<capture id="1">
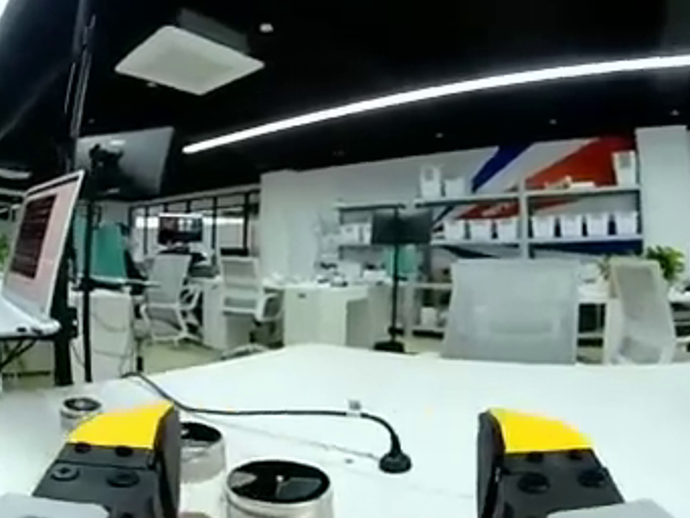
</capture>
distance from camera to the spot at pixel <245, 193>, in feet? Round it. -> 18
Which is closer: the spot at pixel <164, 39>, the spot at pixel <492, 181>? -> spot at pixel <164, 39>
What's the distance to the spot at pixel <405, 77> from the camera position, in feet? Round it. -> 13
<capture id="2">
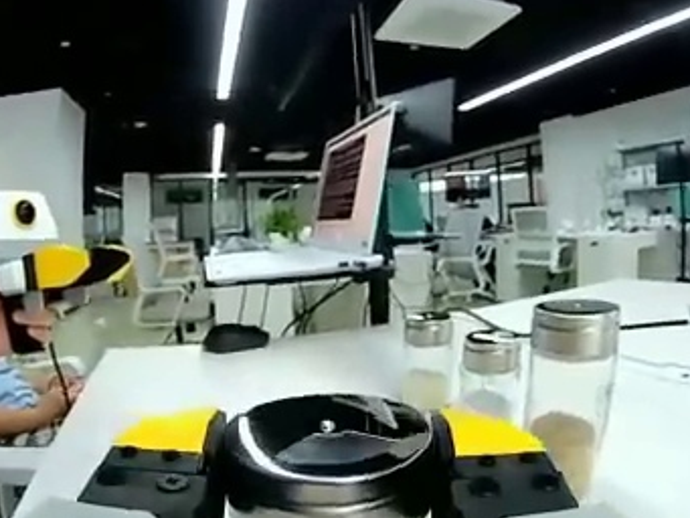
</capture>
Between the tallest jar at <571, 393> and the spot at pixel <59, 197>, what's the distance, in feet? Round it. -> 17
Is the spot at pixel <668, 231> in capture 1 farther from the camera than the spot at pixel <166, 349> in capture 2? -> Yes.
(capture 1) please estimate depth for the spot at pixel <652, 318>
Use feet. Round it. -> 5
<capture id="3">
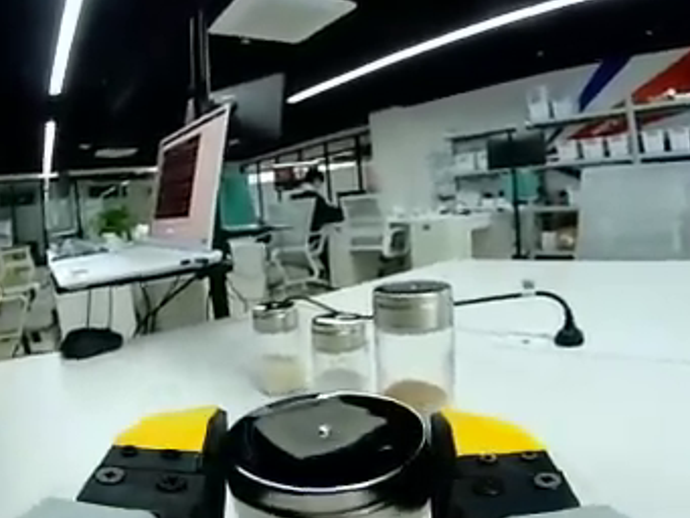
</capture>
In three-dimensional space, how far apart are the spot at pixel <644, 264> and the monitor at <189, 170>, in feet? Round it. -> 3
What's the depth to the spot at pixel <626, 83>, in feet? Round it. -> 13
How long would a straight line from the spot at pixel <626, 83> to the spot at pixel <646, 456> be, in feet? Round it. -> 18
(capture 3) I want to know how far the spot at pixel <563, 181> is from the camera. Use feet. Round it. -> 15
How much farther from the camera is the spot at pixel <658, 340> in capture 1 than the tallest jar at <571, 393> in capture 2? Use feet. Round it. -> 4
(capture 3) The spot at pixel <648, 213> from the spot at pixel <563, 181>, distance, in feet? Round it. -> 13
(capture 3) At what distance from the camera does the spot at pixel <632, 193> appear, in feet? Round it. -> 4
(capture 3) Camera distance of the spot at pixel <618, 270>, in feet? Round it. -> 3
